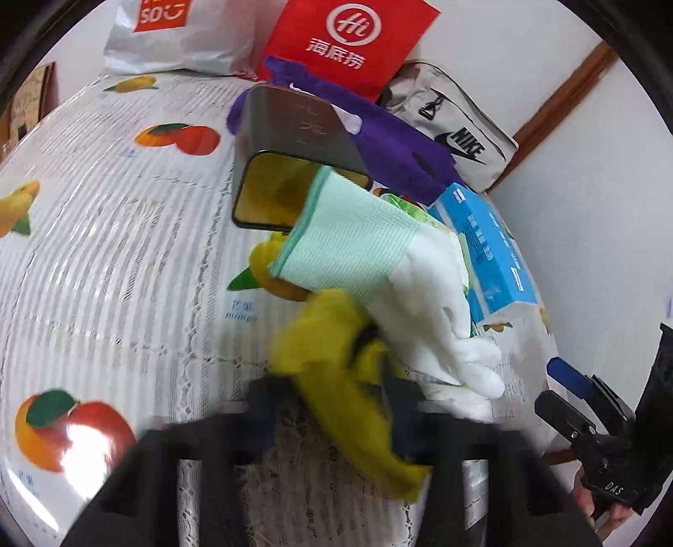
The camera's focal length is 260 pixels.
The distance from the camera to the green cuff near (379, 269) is 5.1 inches.
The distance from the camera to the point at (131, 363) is 3.6 inches.
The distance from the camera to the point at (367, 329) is 4.9 inches.
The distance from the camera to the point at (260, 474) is 3.8 inches.
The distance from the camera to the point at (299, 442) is 4.5 inches.
